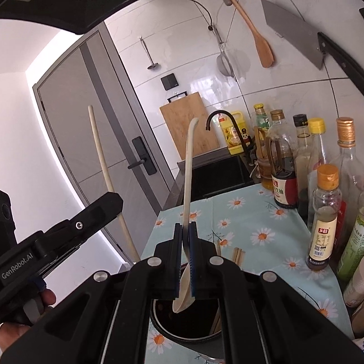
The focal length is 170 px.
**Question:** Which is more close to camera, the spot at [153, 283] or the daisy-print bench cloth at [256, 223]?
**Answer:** Looks like the spot at [153, 283].

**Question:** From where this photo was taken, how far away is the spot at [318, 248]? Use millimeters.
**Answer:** That's 200 millimeters.

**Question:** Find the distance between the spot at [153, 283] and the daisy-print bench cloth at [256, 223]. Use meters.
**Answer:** That's roughly 0.414 meters.

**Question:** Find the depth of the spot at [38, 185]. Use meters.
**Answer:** Depth: 1.054 meters.

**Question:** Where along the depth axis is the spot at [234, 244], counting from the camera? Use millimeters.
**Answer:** Roughly 389 millimeters.

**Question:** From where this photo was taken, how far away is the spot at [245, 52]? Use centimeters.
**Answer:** I'd estimate 48.2 centimeters.

